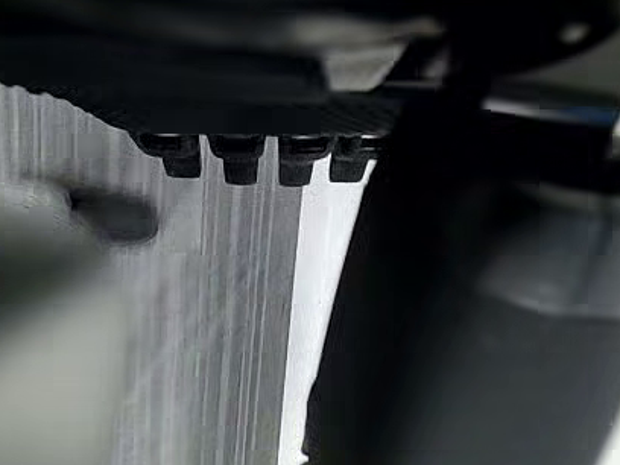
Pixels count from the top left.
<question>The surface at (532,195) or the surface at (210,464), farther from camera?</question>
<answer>surface at (210,464)</answer>
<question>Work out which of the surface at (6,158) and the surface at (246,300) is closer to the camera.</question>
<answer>surface at (6,158)</answer>
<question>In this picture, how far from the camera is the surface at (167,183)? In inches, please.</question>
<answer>23.3</answer>
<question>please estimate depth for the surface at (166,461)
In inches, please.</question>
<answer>25.0</answer>
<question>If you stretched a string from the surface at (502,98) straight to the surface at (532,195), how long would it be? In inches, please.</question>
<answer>0.7</answer>
